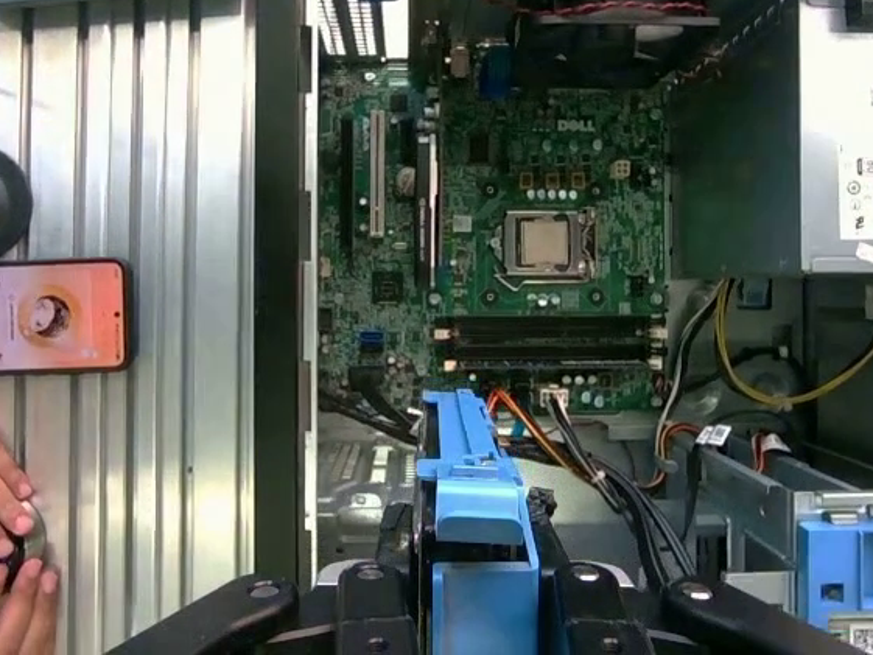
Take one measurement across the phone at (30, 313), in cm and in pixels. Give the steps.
Real size ~ 7.6 cm
Edges: (29, 262), (32, 371)
Size in pixels = sqrt((32 - 29)**2 + (371 - 262)**2) = 109 px
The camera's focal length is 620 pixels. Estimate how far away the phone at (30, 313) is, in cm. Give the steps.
Distance from the camera = focal length * real size / size in pixels = 620 * 7.6 / 109 = 43.2 cm
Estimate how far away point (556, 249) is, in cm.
42.6
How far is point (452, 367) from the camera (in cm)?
40.6
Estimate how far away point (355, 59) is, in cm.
42.4
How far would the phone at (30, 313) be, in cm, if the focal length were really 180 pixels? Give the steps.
Distance from the camera = focal length * real size / size in pixels = 180 * 7.6 / 109 = 12.6 cm
